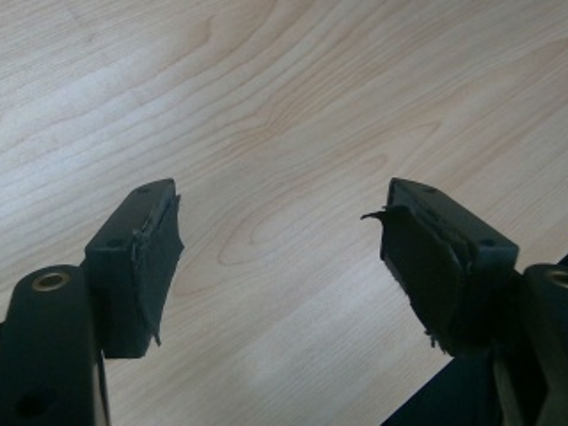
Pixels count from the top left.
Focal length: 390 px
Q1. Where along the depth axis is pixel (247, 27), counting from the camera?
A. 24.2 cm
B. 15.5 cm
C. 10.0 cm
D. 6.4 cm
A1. A

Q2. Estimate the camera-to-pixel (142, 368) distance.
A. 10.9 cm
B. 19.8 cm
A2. B

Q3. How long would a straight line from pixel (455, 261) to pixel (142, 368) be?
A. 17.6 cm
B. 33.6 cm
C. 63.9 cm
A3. A

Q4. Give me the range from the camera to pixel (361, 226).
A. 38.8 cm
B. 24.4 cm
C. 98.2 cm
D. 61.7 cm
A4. B

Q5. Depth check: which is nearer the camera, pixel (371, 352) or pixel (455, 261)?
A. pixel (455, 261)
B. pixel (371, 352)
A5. A

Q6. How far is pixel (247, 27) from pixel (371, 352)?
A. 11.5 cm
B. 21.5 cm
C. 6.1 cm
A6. B

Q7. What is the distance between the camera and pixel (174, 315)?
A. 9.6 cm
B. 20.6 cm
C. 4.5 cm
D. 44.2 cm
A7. B

